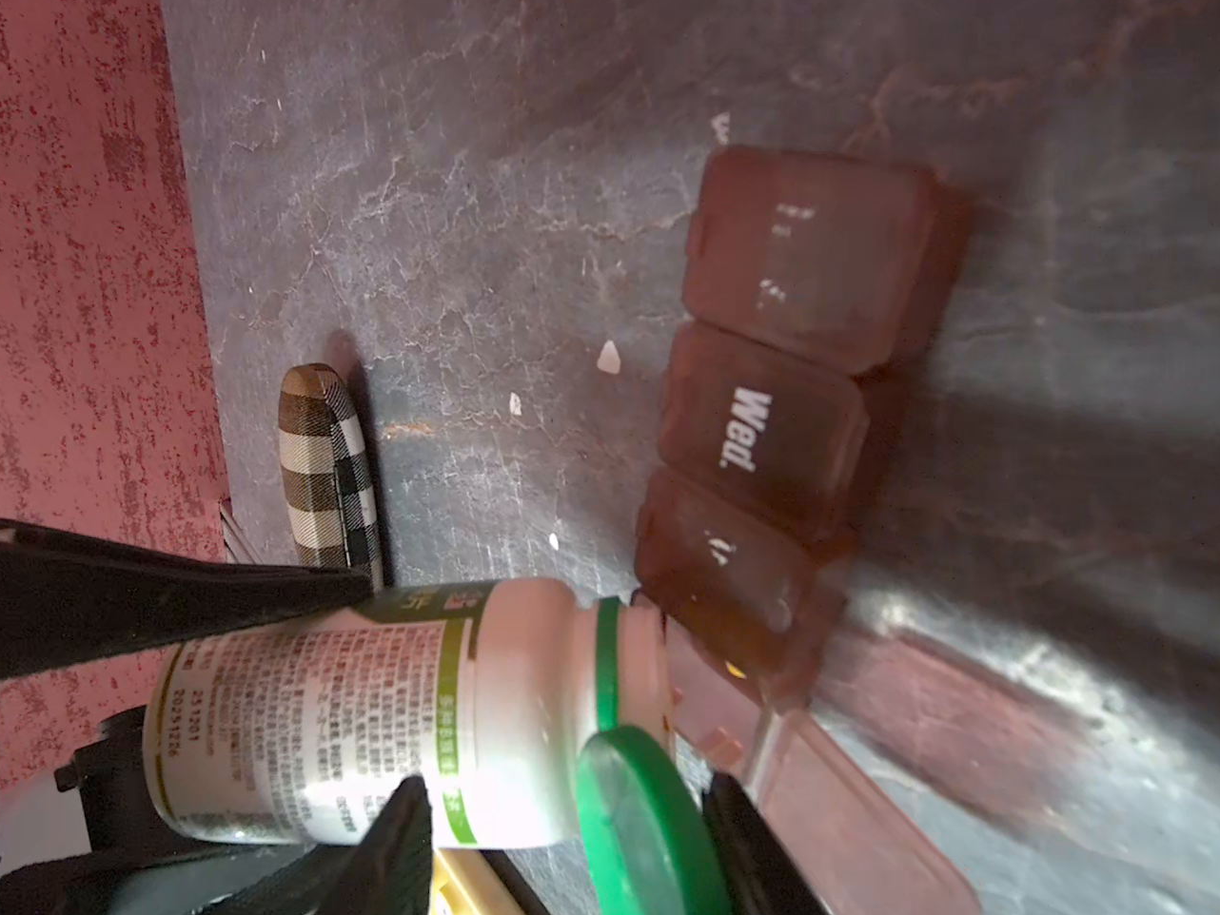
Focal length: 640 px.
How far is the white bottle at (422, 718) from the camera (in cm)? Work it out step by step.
True span ≈ 10.3 cm
Endpoints: (144, 734), (671, 704)
Span in the image = √((671 − 144)² + (734 − 704)²) = 528 px
Depth = focal length × true span ÷ span in the image = 640 × 10.3 ÷ 528 = 12.5 cm
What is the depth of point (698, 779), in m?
0.17
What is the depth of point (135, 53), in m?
0.54
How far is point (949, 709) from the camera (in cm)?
11.9
